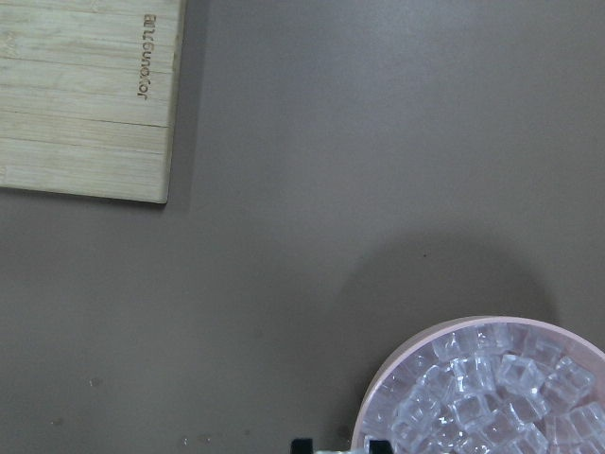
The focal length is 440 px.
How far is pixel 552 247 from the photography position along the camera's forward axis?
0.372m

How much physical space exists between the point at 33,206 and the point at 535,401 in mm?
443

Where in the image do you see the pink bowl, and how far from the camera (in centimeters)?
(376, 403), 30.6 centimeters

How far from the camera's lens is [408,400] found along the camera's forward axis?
0.315 m

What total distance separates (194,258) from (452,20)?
30.2cm

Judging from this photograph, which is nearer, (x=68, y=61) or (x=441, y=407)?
(x=441, y=407)

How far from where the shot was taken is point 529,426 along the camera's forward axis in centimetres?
32.5

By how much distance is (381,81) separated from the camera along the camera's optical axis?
0.375m

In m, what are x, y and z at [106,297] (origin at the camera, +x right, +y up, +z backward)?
(-0.176, -0.064, -0.390)

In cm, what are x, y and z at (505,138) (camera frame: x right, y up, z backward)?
(17.1, 7.4, -37.2)

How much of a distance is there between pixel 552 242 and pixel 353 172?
0.590 ft

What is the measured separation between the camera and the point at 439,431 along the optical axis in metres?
0.323

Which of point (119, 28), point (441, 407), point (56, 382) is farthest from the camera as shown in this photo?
point (56, 382)

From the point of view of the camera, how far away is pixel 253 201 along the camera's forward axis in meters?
0.382

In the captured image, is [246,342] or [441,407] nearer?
[441,407]

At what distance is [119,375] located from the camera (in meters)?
0.392

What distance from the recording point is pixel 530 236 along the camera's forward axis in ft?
1.223

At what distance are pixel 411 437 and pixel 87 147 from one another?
34.7cm
